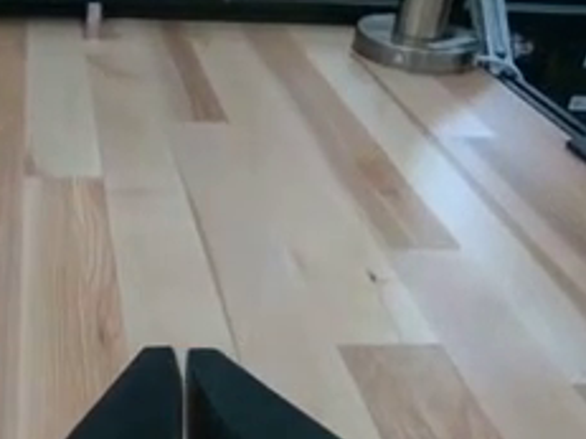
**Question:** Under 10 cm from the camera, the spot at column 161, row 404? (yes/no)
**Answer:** yes

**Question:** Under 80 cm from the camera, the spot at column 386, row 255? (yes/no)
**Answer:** yes

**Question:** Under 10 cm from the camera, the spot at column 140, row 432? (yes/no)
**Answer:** yes

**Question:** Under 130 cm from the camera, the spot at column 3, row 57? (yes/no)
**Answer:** yes

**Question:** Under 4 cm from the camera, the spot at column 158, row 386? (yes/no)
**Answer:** no

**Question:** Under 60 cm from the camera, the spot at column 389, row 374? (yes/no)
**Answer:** yes

